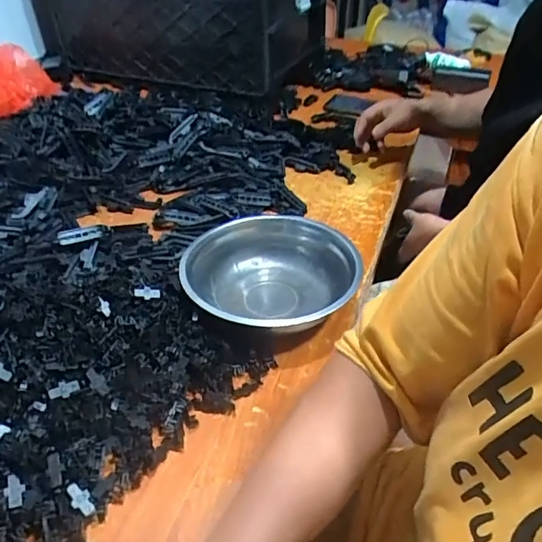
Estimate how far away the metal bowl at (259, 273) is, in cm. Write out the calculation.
Edges: (186, 250), (356, 292)
True size ~ 20.8 cm
Size in the image = sqrt((356 - 186)**2 + (292 - 250)**2) = 175 px
Focal length ~ 490 px
Depth = focal length * true size / size in the image = 490 * 20.8 / 175 = 58.2 cm
